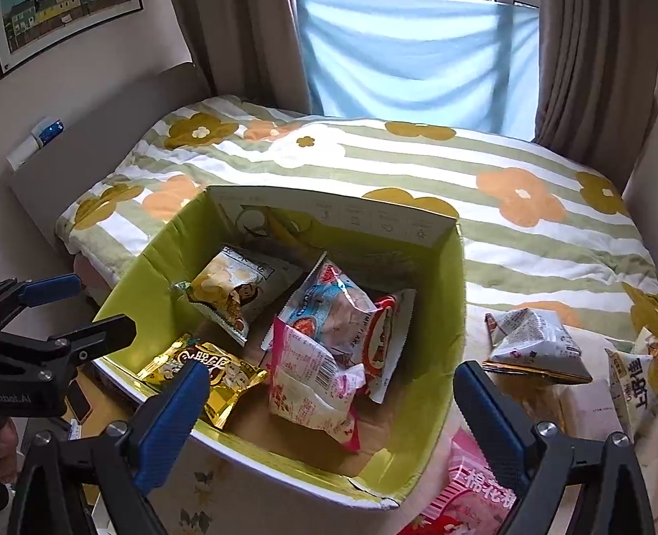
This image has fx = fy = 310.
depth from camera for the pink marshmallow packet seen at (467,501)
(in centimetres) Reply in plain English. Answer: Around 16.7 cm.
Estimate how far from the lens the pale yellow chip bag seen at (229,288) is. (in centimetres) Reply in plain English. Answer: It's roughly 30.8 cm from the lens.
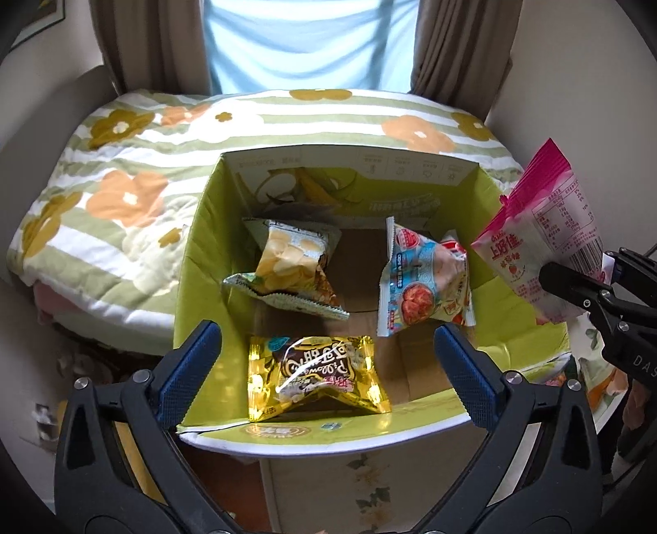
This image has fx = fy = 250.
depth from camera for the spot at pixel (295,356)
(in centimetres) Reply in plain English. Answer: Around 20.0 cm.
Estimate how far from the lens the gold snack bag seen at (315,376) is. (in centimetres) Reply in plain English. Answer: It's roughly 18.1 cm from the lens.
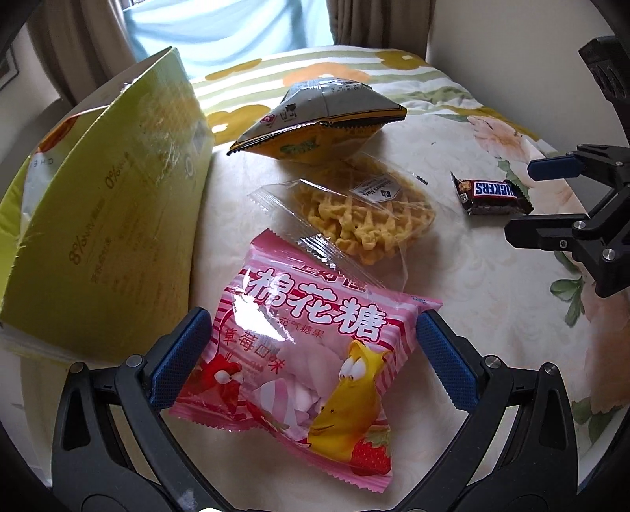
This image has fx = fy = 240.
depth from camera for the spot at pixel (415,101)
(in centimetres) Reply in plain English. Answer: Around 57.8 cm.
Estimate how far from the lens the bed seen at (491,284) is. (in centimetres) Reply in plain English. Answer: It's roughly 13.0 cm from the lens.
